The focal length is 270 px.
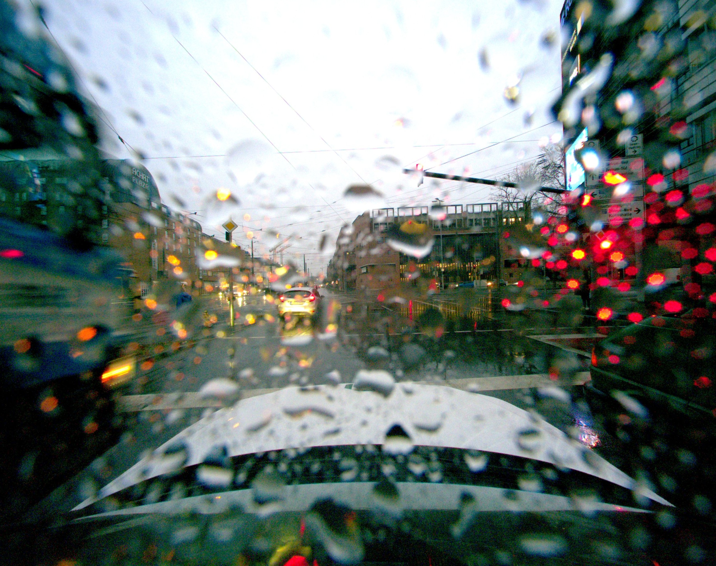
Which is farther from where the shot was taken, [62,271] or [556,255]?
[556,255]

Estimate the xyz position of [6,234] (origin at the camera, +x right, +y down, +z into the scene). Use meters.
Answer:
(-1.77, -0.23, 1.33)

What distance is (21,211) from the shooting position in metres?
1.37

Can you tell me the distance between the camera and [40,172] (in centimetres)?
159

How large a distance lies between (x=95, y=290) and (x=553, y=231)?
52.7ft

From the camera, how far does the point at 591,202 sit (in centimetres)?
1208

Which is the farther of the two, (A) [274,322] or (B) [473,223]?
(B) [473,223]

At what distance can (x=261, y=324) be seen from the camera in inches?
431

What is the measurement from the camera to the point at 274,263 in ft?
37.0

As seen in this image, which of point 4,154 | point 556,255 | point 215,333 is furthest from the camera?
point 556,255

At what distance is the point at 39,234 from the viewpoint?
4.75 feet

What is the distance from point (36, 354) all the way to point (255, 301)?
32.5ft

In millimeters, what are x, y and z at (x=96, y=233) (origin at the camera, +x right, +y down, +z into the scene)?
(-1609, -284, 1619)

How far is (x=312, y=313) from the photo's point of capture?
10997 mm

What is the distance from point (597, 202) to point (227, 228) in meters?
16.0

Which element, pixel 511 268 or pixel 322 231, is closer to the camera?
pixel 322 231

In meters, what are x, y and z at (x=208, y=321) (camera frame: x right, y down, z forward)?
(-6.12, 1.55, 10.64)

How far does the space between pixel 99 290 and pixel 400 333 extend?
23.4 feet

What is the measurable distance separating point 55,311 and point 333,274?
256 ft

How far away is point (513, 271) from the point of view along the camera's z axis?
2522 inches

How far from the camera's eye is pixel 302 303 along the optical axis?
35.7ft

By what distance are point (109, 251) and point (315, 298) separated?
30.8ft

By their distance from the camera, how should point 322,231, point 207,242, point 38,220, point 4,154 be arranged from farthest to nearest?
point 322,231, point 207,242, point 38,220, point 4,154
